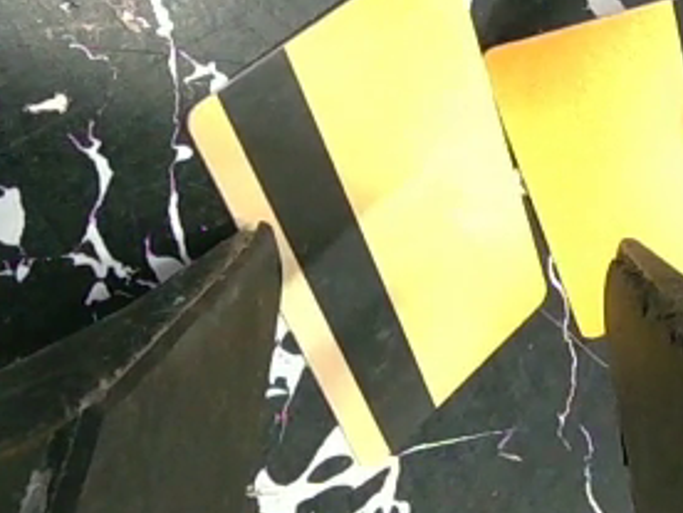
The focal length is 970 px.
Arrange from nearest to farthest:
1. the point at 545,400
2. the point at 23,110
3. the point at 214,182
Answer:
the point at 23,110 → the point at 214,182 → the point at 545,400

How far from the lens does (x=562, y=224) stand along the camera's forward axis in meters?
0.20

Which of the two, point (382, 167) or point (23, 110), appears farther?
point (382, 167)

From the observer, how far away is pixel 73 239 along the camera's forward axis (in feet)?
0.44

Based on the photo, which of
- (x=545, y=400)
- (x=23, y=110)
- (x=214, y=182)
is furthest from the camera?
(x=545, y=400)

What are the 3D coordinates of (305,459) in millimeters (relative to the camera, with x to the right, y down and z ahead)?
(-6, 35, 178)

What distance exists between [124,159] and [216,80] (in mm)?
17

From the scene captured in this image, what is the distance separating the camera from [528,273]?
19.9 cm

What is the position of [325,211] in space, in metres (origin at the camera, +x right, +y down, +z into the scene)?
(-0.002, -0.008, 0.160)

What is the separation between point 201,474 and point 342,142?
2.40 inches

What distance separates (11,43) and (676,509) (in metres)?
0.09

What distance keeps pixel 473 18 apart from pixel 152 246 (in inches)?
2.68

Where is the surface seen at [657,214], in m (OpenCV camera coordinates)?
(0.064, -0.008, 0.192)

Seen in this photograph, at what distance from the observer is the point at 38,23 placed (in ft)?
0.39

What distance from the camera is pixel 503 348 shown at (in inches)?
8.03

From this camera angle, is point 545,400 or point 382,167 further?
point 545,400

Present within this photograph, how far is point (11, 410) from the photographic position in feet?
0.28

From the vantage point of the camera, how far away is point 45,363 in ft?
0.33

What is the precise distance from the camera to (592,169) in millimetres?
182

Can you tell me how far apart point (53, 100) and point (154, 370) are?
0.04 metres

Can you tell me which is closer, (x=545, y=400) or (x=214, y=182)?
(x=214, y=182)

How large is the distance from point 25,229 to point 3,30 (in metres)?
0.03

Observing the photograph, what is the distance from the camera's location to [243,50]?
0.458 ft
